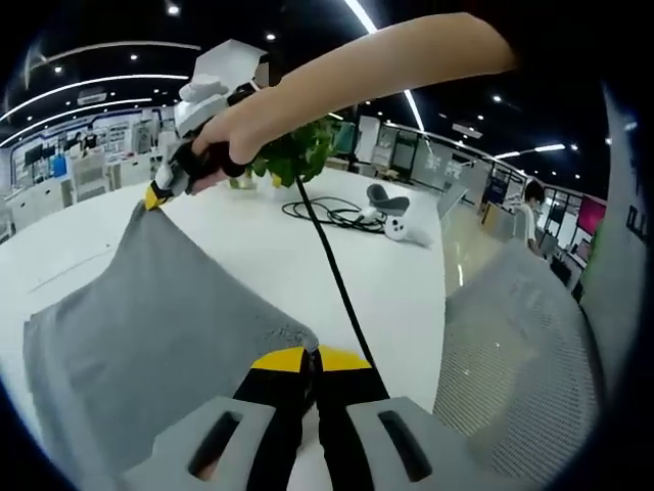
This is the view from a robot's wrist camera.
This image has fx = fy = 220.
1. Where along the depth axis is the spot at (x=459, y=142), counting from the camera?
4.653 meters
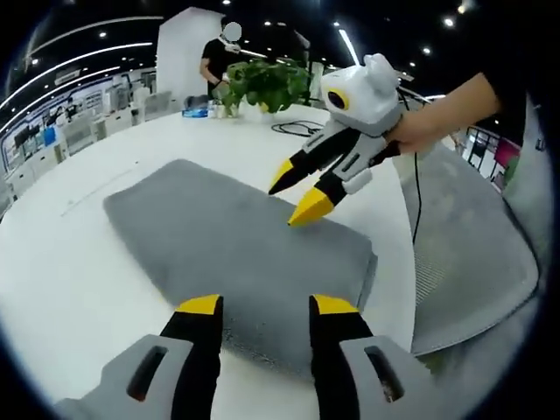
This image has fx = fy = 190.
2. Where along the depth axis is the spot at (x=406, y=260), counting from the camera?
0.211 meters
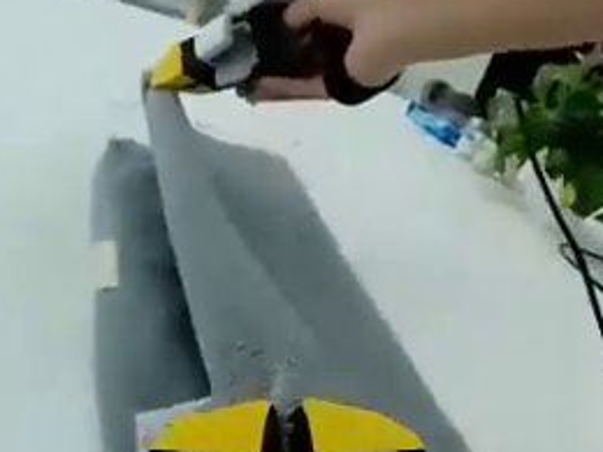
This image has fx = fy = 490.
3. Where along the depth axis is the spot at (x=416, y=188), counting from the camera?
0.672 meters
